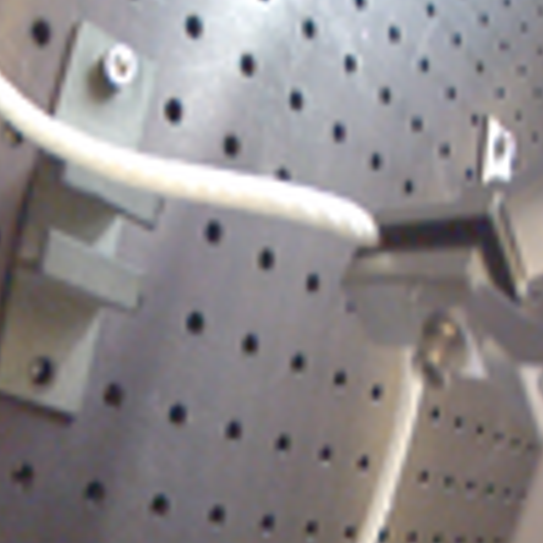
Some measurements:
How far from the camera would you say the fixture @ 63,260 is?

0.139 meters

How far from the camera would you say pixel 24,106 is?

0.133 meters

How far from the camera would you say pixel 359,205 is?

0.250 meters

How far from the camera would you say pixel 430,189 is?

0.284 meters

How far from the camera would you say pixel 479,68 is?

0.317 meters

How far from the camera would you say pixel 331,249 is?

0.240 meters

